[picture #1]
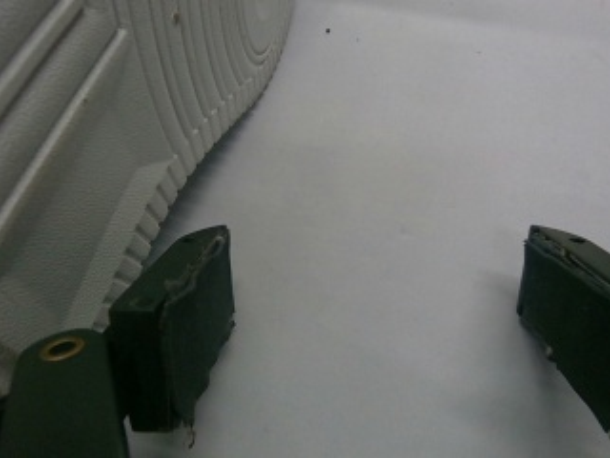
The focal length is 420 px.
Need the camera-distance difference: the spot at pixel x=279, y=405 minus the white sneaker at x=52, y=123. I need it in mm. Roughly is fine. 27 mm.
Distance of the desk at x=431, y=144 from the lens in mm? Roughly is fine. 134 mm.
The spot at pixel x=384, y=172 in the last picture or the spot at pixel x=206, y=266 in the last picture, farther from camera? The spot at pixel x=384, y=172 in the last picture.
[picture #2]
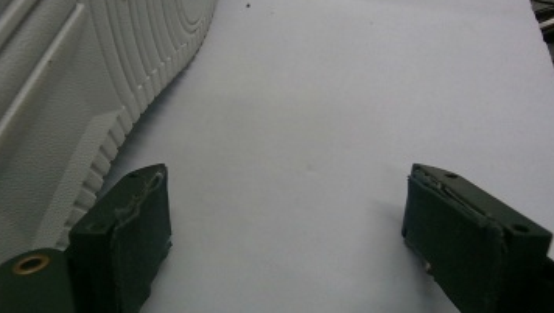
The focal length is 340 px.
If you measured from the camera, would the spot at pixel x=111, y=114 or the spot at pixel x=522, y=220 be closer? The spot at pixel x=522, y=220.
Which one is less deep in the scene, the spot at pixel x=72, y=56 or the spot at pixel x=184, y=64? The spot at pixel x=72, y=56.
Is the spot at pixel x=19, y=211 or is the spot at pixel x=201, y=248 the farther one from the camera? The spot at pixel x=201, y=248.
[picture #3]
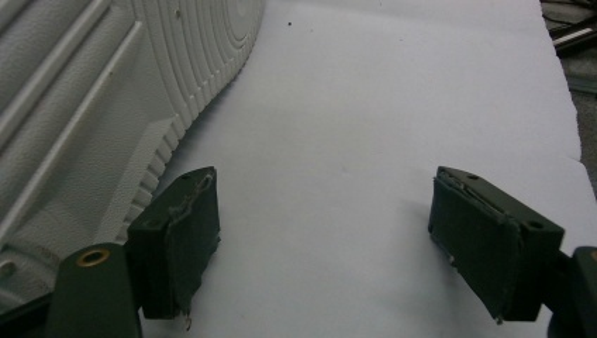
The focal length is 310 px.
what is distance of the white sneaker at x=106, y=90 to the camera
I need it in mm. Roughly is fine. 70 mm.
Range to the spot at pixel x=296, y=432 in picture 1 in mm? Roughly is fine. 92 mm.
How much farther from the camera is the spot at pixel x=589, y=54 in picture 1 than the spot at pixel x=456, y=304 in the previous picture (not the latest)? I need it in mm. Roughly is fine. 78 mm.
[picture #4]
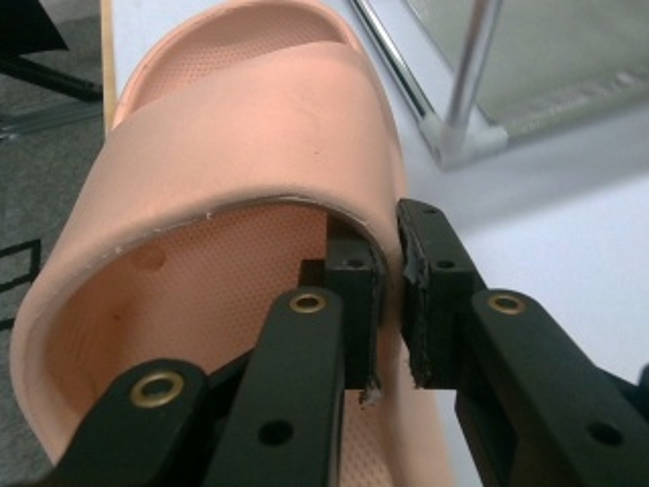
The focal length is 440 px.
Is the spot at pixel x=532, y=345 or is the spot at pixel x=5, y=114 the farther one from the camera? The spot at pixel x=5, y=114.
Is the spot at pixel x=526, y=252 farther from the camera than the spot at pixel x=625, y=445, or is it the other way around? The spot at pixel x=526, y=252.
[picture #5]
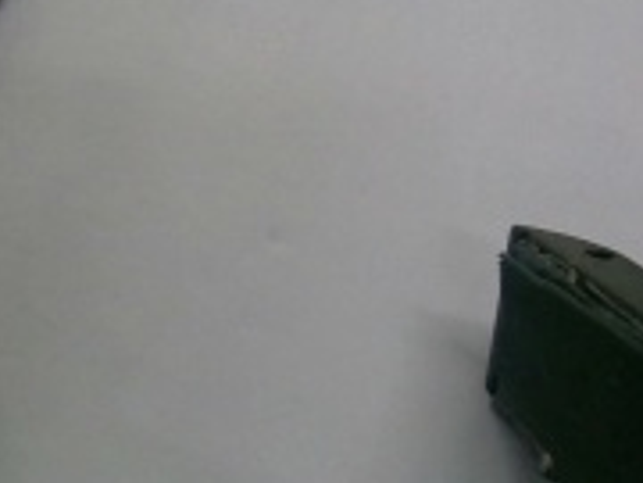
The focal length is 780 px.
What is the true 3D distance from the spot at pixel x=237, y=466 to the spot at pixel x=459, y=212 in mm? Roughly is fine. 54 mm.
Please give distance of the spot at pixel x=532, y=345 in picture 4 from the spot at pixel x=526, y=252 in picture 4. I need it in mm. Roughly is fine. 140 mm.
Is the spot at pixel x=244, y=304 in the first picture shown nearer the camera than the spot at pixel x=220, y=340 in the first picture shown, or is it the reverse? The spot at pixel x=220, y=340 in the first picture shown.
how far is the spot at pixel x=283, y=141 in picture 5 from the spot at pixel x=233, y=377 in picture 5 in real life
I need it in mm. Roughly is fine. 43 mm.
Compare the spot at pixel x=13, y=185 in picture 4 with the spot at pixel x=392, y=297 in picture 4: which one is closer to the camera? The spot at pixel x=392, y=297 in picture 4.
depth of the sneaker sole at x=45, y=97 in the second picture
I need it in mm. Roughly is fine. 70 mm.
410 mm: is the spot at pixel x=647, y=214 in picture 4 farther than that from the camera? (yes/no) No.
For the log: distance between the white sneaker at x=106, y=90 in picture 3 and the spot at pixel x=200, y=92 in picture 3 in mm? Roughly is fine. 45 mm.
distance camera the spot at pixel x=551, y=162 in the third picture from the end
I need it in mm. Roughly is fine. 119 mm.
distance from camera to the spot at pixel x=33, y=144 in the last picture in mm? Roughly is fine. 122 mm.
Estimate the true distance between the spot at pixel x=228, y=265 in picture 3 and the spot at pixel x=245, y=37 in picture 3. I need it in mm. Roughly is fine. 105 mm.
